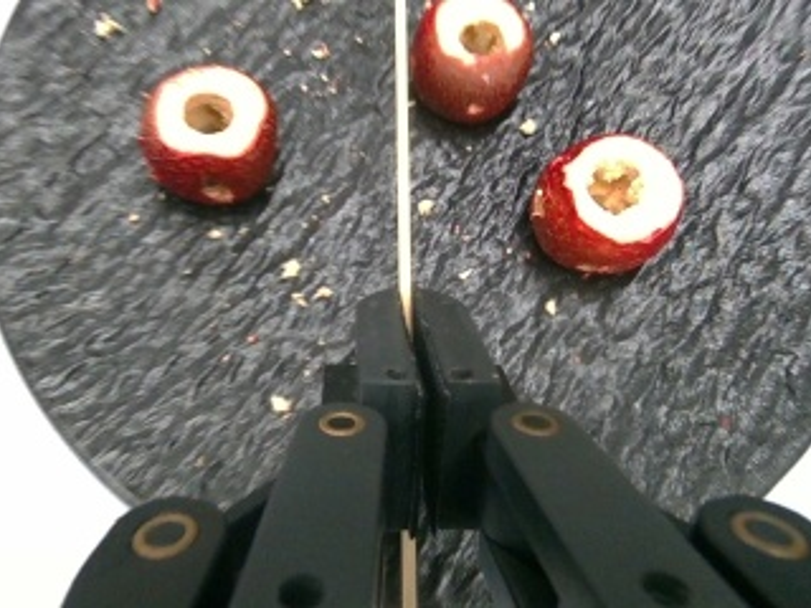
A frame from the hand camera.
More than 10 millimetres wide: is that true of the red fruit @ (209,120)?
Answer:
yes
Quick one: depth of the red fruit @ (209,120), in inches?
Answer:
4.9 inches
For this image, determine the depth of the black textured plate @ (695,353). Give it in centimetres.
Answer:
12.2 centimetres
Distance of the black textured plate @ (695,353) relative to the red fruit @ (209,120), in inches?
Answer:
4.8 inches
